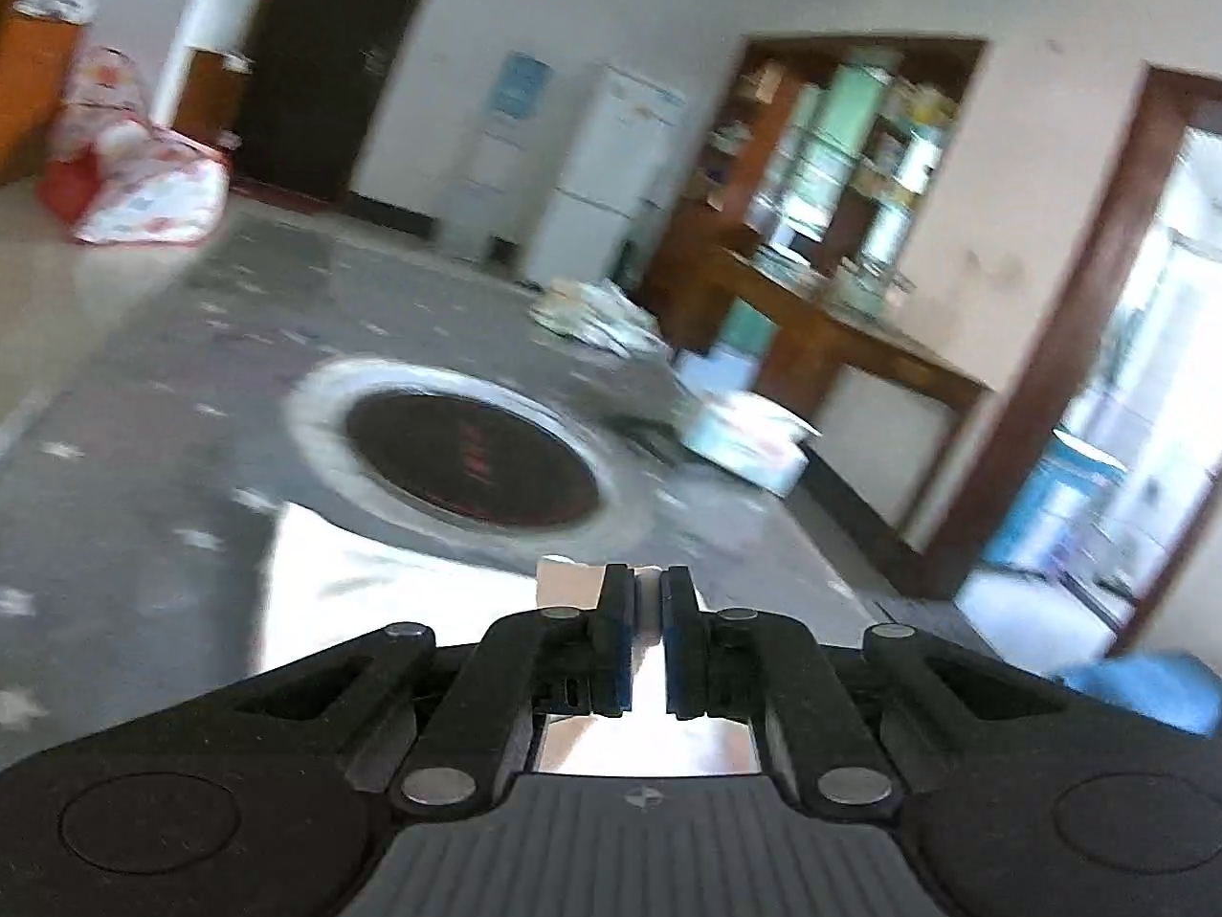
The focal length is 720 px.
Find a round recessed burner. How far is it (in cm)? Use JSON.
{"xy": [475, 460], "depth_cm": 58.1}
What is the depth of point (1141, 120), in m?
1.764
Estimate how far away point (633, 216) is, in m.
4.265
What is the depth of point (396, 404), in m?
0.611
